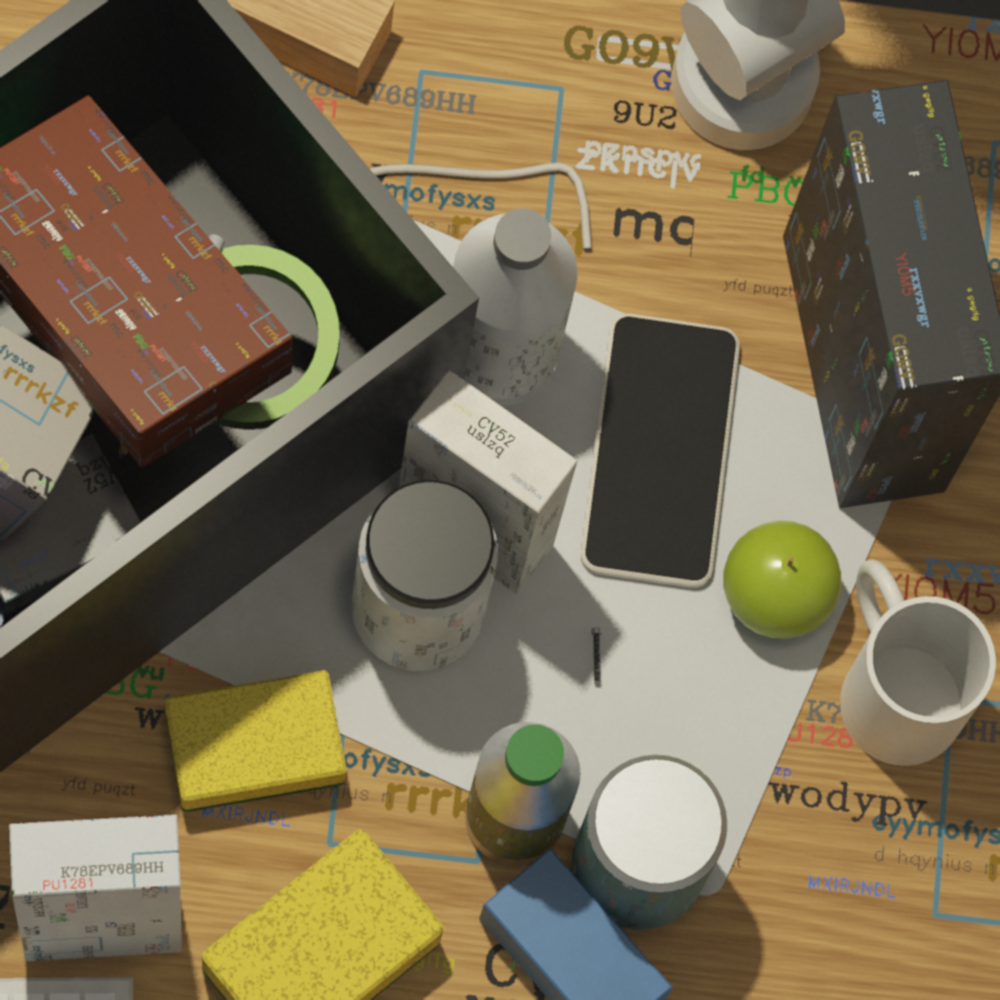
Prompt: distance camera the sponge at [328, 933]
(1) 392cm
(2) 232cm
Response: (2) 232cm

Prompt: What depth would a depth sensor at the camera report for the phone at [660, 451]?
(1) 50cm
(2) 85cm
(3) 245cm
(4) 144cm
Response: (3) 245cm

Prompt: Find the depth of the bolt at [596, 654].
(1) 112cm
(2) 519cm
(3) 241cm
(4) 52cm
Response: (3) 241cm

